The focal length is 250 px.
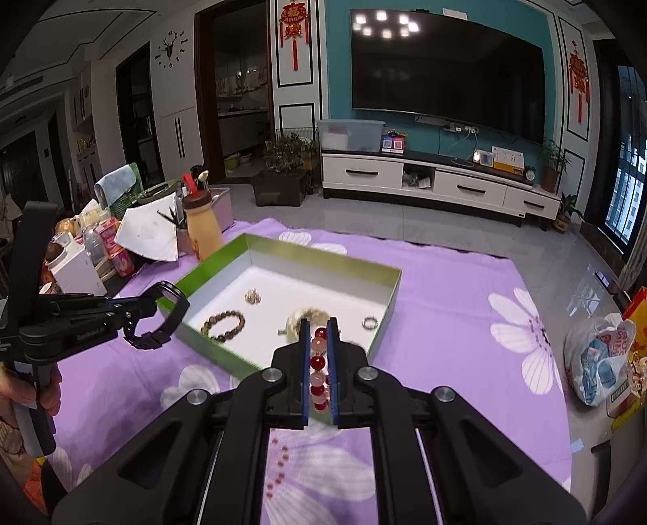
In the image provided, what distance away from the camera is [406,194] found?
1.725 meters

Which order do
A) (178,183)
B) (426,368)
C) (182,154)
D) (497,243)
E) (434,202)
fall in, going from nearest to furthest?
1. (426,368)
2. (178,183)
3. (497,243)
4. (434,202)
5. (182,154)

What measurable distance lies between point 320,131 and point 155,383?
5.928ft

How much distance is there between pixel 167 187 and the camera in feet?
1.920

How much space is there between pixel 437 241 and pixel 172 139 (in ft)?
9.730

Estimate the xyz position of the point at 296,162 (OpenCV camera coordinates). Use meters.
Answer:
(-0.196, -0.827, 1.939)

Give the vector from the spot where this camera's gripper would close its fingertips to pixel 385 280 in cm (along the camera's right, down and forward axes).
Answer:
(9.1, -1.2, 21.2)

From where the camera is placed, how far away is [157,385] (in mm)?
248

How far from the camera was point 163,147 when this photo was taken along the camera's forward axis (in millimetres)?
2417

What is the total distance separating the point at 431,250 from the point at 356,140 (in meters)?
1.406

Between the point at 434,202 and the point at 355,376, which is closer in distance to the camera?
the point at 355,376

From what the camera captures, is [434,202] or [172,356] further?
[434,202]

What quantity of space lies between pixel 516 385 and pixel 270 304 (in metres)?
0.385

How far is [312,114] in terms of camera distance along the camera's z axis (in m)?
1.837

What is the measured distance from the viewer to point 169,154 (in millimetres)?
2461

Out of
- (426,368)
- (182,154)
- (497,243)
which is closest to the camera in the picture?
(426,368)

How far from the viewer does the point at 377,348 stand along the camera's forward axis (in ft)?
0.944

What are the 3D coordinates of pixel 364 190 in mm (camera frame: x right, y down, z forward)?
(336, -544, 1804)

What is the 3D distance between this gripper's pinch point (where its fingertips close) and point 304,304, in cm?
25.2

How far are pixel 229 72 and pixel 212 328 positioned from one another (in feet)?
14.885

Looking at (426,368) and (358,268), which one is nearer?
(426,368)

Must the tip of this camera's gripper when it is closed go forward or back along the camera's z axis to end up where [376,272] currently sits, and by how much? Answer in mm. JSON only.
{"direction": "forward", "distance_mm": 212}

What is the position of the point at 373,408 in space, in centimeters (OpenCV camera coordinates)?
(1.6, 4.3, 6.4)

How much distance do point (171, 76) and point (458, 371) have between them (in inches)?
130.95

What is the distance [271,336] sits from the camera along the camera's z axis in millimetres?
328

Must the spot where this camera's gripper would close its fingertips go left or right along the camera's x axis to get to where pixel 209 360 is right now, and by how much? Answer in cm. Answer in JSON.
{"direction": "left", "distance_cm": 14.7}

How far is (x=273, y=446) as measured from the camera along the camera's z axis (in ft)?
0.663
